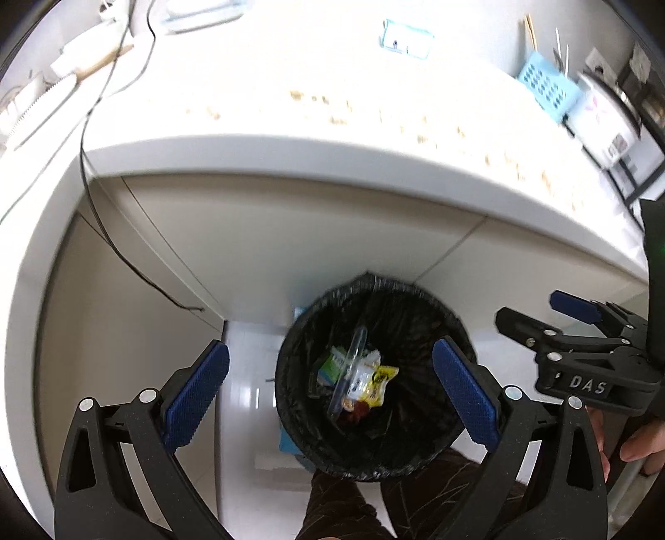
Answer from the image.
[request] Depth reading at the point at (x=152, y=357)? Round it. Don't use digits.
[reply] thirty-four centimetres
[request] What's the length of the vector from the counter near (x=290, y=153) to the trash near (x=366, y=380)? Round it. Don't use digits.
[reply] forty-two centimetres
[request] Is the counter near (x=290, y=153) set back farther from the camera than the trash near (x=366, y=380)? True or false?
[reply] false
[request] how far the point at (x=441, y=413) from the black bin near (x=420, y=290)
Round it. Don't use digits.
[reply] nineteen centimetres
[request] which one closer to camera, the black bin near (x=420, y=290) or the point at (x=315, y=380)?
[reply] the black bin near (x=420, y=290)
